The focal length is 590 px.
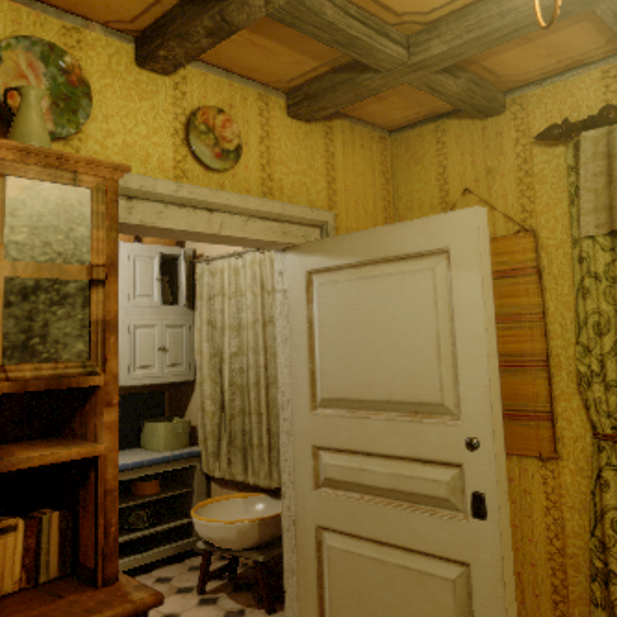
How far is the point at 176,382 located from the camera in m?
5.34

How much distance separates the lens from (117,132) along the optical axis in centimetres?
237

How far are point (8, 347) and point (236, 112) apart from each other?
1.64m

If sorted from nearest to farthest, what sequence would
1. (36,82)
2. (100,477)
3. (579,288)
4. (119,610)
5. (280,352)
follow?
(119,610)
(100,477)
(36,82)
(579,288)
(280,352)

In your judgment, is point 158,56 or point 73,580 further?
point 158,56

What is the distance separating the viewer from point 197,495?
15.9ft

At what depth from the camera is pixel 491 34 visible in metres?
2.24

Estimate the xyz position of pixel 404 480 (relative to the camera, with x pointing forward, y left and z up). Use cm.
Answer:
(251, -41, -71)

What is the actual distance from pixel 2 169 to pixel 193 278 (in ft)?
11.7

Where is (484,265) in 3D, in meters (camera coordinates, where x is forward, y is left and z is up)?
(2.26, -0.68, 0.17)

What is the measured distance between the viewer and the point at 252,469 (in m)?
4.41

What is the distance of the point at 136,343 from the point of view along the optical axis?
4.73 meters

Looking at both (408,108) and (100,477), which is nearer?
(100,477)

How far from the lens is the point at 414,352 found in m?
2.48

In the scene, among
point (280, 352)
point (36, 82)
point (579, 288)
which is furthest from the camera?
point (280, 352)

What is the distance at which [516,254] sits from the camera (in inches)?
119

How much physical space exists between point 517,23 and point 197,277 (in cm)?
337

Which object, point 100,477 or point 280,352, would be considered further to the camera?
point 280,352

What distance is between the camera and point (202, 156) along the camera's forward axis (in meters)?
2.62

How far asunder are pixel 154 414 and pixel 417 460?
3.38m

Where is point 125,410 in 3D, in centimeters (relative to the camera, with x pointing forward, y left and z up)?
(513, 154, -84)

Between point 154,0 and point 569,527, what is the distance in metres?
2.94

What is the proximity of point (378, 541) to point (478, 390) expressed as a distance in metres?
0.85
